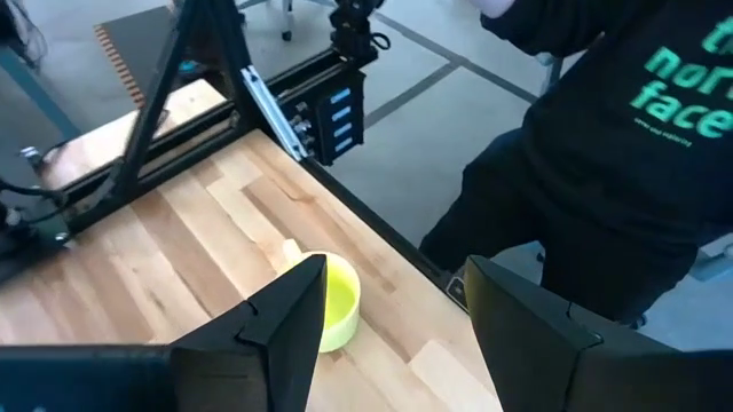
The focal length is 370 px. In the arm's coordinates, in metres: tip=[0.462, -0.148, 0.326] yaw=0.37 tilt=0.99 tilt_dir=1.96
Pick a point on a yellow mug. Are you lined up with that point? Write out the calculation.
Yellow mug: pixel (341, 278)
Spot straight below the gripper: below the picture
Offset right in the picture ≈ -0.047 m
Offset up in the picture ≈ 0.123 m
Picture right, in the arm's axes = (cos(yaw), sin(yaw)) = (cos(0.37), sin(0.37)) = (0.932, 0.362)
Picture up, in the arm's axes = (-sin(yaw), cos(yaw)) = (-0.362, 0.932)
Move = offset right · picture right + offset up · picture up = -0.047 · (0.932, 0.362) + 0.123 · (-0.362, 0.932) = (-0.088, 0.098) m
New position = tip + move = (0.462, -0.148) + (-0.088, 0.098) = (0.374, -0.050) m
Length of the move = √((-0.088)² + 0.098²) = 0.132 m
Lined up (within 0.02 m)? 0.132 ≥ 0.02, so no
